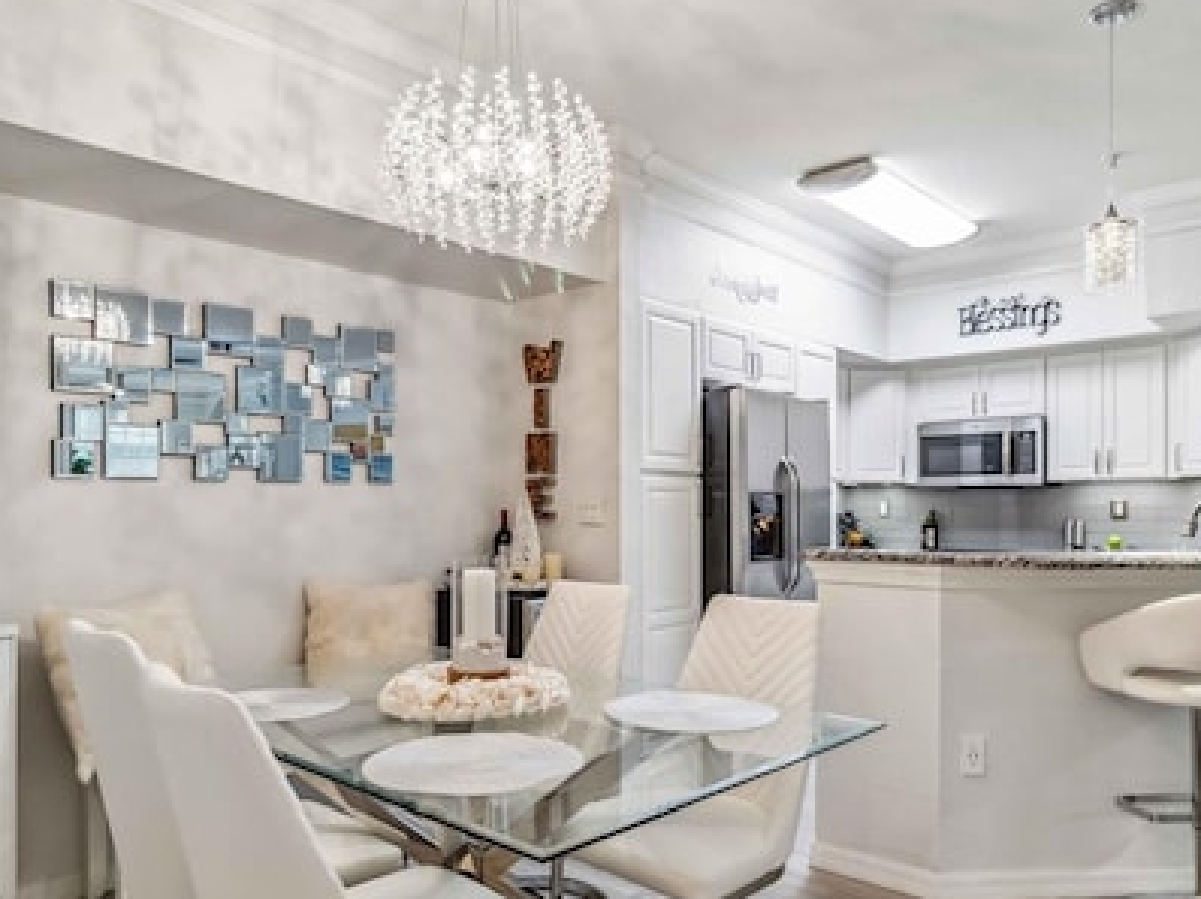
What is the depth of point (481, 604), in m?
2.238
